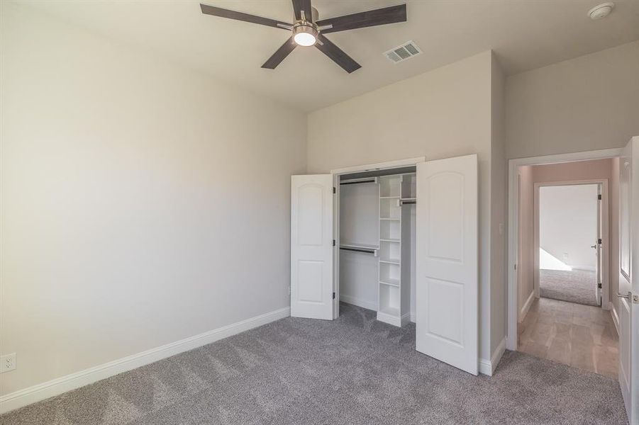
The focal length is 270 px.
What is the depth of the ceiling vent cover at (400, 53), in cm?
275.6
